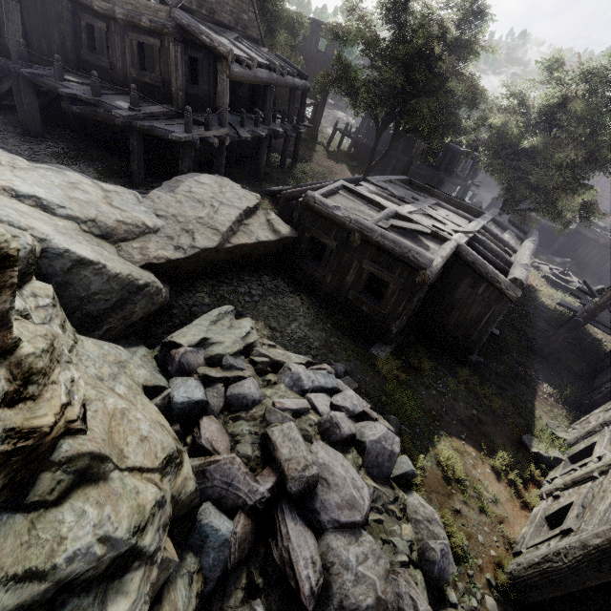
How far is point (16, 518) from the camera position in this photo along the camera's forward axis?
2061mm

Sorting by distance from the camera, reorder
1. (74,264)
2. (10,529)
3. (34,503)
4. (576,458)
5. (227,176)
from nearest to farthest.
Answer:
1. (10,529)
2. (34,503)
3. (74,264)
4. (576,458)
5. (227,176)

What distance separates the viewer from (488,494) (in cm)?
691

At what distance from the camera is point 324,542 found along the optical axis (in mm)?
4227

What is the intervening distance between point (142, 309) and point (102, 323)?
31.6 inches

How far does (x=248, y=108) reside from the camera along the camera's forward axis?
18109 mm

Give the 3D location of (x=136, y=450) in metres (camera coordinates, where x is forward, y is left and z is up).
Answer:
(2.94, 1.62, -1.39)

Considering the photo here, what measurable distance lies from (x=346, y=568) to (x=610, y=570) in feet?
12.7

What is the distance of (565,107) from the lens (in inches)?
634

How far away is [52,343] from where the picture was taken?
102 inches

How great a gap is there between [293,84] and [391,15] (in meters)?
7.78

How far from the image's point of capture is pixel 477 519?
247 inches

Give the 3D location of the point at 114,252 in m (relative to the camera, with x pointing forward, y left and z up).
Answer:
(6.45, 4.04, 1.12)

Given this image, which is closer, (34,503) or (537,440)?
(34,503)

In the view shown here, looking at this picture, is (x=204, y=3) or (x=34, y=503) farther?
(x=204, y=3)

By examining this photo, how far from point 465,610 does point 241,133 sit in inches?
618

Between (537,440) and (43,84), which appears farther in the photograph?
(43,84)

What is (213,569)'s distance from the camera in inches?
144

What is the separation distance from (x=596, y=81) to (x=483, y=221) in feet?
33.5

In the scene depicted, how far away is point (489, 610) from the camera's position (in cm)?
511

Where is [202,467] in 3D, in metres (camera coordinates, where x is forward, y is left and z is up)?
(4.30, 1.44, -2.28)

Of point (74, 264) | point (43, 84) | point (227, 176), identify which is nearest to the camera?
point (74, 264)

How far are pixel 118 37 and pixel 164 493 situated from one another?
53.2 feet
